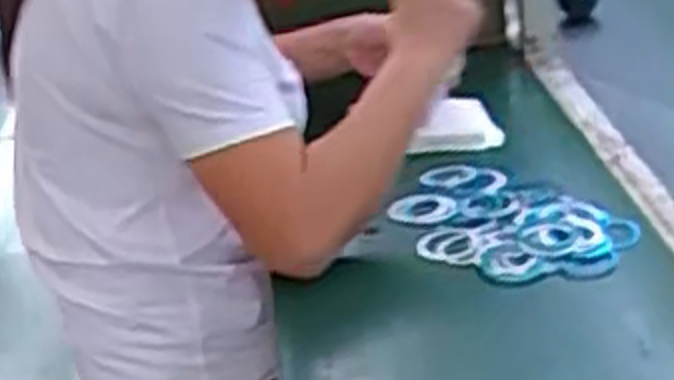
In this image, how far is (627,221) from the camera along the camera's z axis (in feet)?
3.660

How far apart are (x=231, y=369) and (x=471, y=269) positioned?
268mm

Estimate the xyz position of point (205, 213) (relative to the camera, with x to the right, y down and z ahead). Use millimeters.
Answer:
(-126, 22, 1220)

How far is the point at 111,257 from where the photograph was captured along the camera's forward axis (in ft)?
3.946

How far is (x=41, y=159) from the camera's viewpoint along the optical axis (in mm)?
1246

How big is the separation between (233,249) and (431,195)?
0.652 ft

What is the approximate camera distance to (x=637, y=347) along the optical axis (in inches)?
37.38

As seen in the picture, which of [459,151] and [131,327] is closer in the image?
[131,327]

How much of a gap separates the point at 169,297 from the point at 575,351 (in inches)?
17.18

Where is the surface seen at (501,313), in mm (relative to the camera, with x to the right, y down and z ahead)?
(136, 102, 1045)

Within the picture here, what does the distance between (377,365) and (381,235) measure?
251 millimetres

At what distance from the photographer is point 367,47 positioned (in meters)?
1.576

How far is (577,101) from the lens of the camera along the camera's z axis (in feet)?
4.536

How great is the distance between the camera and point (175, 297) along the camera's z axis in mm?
1220

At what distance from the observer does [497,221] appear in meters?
1.184

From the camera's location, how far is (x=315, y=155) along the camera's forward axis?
1124 millimetres

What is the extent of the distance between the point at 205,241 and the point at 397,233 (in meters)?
0.186

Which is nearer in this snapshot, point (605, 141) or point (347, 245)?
point (347, 245)

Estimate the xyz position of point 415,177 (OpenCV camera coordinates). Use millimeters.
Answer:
(78, -13, 1277)

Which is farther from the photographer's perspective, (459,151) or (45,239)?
(459,151)

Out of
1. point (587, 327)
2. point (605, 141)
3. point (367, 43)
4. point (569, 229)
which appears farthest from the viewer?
point (367, 43)

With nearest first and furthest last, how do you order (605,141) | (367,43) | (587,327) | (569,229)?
(587,327) → (569,229) → (605,141) → (367,43)

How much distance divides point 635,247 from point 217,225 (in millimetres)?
396
